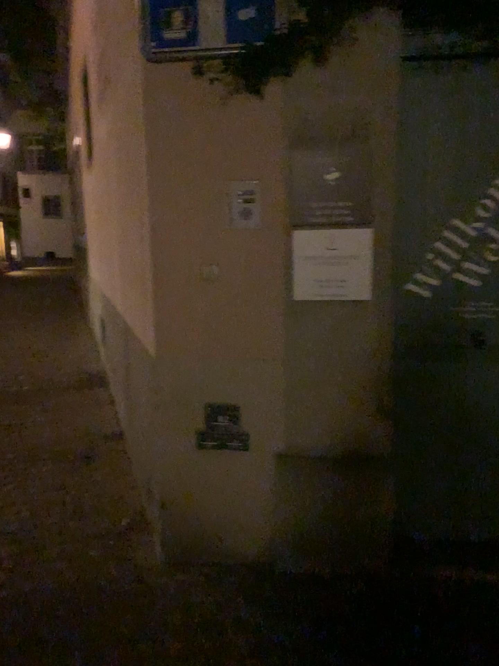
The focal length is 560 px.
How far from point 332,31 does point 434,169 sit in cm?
66

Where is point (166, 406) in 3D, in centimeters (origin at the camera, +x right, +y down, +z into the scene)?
(-35, 34, 238)

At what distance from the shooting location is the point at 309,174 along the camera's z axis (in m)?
2.11

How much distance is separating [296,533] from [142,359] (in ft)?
3.18

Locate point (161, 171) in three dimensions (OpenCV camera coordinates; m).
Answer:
(-0.34, -0.61, 2.19)

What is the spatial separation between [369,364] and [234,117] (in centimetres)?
110

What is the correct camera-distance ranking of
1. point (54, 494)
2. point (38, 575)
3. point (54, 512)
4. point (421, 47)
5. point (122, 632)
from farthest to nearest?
point (54, 494)
point (54, 512)
point (38, 575)
point (421, 47)
point (122, 632)

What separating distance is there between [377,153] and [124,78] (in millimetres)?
1078

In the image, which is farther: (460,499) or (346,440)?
(460,499)

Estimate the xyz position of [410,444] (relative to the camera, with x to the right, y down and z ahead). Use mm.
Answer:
(708, 519, 2422)

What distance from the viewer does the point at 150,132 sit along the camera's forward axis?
7.09 feet

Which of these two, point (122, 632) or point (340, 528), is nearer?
point (122, 632)

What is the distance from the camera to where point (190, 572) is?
2354 mm

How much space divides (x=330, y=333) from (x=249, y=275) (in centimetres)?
39

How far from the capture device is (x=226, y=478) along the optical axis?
2.38 m

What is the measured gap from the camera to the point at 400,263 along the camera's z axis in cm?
228

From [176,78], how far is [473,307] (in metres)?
1.49

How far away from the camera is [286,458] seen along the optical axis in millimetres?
2275

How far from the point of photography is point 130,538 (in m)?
2.63

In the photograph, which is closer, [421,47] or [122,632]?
[122,632]

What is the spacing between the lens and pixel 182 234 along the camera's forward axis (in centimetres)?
223

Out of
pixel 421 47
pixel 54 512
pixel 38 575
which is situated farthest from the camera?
pixel 54 512

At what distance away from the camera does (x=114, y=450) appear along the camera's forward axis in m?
3.67
